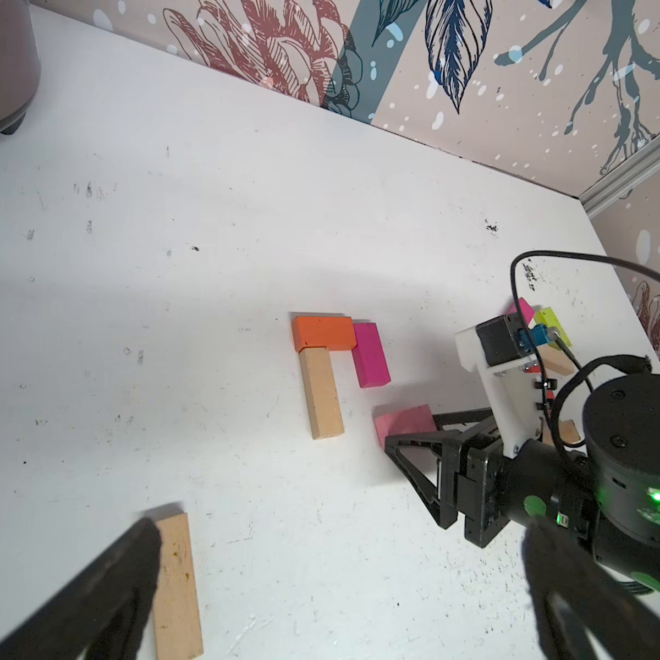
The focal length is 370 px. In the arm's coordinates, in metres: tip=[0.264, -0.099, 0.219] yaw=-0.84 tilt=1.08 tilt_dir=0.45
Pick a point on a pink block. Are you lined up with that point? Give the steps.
Pink block: at (368, 356)
Where the gripper would land if lowered straight down: (205, 550)
Offset right in the picture ≈ 0.125 m
Offset up in the picture ≈ 0.156 m
Picture right, in the arm's axes = (cos(yaw), sin(yaw)) = (cos(-0.84), sin(-0.84)) = (0.667, -0.745)
Picture up, in the arm's axes = (-sin(yaw), cos(yaw)) = (0.745, 0.667)
Move = offset right × picture right + offset up × picture up = 0.125 × (0.667, -0.745) + 0.156 × (0.745, 0.667) = (0.200, 0.011) m
Target = tip + move = (0.264, -0.099) + (0.200, 0.011) = (0.464, -0.088) m
Length of the move = √(0.200² + 0.011²) = 0.200 m
Lined up (within 0.02 m)? 0.200 ≥ 0.02, so no
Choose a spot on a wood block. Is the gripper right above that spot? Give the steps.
Wood block: at (317, 374)
Where the gripper would land if lowered straight down: (205, 550)
Offset right in the picture ≈ 0.072 m
Offset up in the picture ≈ 0.128 m
Picture right, in the arm's axes = (cos(yaw), sin(yaw)) = (cos(-0.84), sin(-0.84)) = (0.667, -0.745)
Picture up, in the arm's axes = (-sin(yaw), cos(yaw)) = (0.745, 0.667)
Move = offset right × picture right + offset up × picture up = 0.072 × (0.667, -0.745) + 0.128 × (0.745, 0.667) = (0.143, 0.032) m
Target = tip + move = (0.264, -0.099) + (0.143, 0.032) = (0.407, -0.067) m
Length of the move = √(0.143² + 0.032²) = 0.147 m
Lined up (within 0.02 m)? 0.147 ≥ 0.02, so no
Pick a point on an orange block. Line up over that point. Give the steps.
Orange block: at (328, 333)
Where the gripper would land if lowered straight down: (205, 550)
Offset right in the picture ≈ 0.081 m
Offset up in the picture ≈ 0.169 m
Picture right, in the arm's axes = (cos(yaw), sin(yaw)) = (cos(-0.84), sin(-0.84)) = (0.667, -0.745)
Picture up, in the arm's axes = (-sin(yaw), cos(yaw)) = (0.745, 0.667)
Move = offset right × picture right + offset up × picture up = 0.081 × (0.667, -0.745) + 0.169 × (0.745, 0.667) = (0.180, 0.052) m
Target = tip + move = (0.264, -0.099) + (0.180, 0.052) = (0.444, -0.047) m
Length of the move = √(0.180² + 0.052²) = 0.187 m
Already lined up (within 0.02 m)? 0.187 ≥ 0.02, so no
